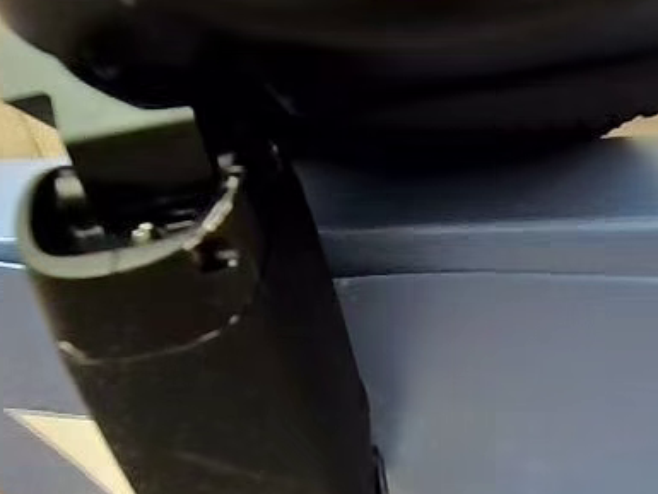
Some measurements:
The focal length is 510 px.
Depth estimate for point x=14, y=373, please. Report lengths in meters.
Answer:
0.131
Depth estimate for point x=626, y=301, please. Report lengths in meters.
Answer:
0.067
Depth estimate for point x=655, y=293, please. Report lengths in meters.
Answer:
0.065
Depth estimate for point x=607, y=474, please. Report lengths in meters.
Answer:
0.086
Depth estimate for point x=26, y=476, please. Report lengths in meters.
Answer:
0.181
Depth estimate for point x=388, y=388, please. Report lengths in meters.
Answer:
0.086
